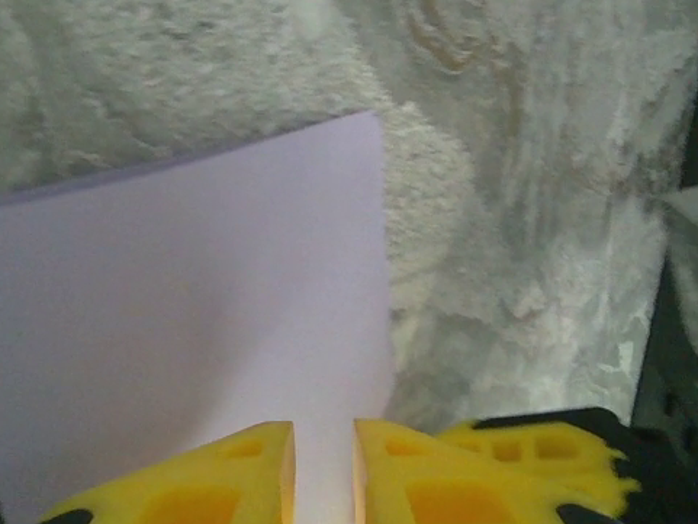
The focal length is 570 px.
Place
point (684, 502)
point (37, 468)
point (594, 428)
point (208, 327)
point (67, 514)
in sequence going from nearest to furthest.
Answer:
point (67, 514) < point (37, 468) < point (208, 327) < point (684, 502) < point (594, 428)

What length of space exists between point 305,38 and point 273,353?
0.216 feet

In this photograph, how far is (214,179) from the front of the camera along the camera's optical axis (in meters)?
0.10

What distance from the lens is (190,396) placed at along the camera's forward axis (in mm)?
106

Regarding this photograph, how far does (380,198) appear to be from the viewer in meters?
0.14

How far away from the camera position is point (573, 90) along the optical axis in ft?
0.73

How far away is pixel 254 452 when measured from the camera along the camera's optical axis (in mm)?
80

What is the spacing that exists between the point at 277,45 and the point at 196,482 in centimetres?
8.0

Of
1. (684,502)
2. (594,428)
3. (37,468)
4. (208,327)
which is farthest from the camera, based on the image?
(594,428)

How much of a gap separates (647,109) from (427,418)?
22.2 cm

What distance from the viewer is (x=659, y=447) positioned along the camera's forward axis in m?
0.15

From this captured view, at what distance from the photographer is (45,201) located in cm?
7.9

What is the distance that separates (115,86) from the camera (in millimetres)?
86

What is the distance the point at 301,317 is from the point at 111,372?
0.146 ft

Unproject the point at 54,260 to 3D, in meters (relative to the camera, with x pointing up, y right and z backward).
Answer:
(0.000, -0.044, -0.082)

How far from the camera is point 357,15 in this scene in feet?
0.41

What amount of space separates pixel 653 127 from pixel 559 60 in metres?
0.14

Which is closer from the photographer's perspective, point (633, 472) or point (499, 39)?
point (633, 472)

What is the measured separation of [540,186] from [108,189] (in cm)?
16.8

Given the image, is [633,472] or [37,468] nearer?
[37,468]

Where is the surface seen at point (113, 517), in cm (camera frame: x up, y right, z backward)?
(-2.8, -2.6, -6.2)

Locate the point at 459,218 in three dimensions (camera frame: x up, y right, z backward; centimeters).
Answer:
(1.3, 3.3, -17.3)
